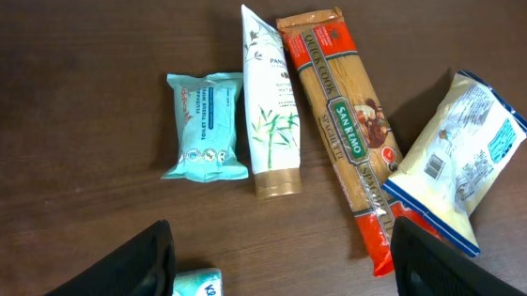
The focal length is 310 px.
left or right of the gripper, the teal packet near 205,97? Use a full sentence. The side of the gripper that the teal packet near 205,97 is on is the left.
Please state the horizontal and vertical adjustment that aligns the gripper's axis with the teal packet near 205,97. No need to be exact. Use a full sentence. To center the teal packet near 205,97 on the tool axis, the gripper moves 0.08 meters left and 0.04 meters down.
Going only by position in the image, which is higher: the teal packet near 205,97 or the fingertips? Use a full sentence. The teal packet near 205,97 is higher in the image.
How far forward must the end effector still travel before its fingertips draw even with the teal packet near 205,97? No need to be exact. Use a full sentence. Measured along the approach axis, the fingertips are short of the teal packet near 205,97 by 0.23 meters.
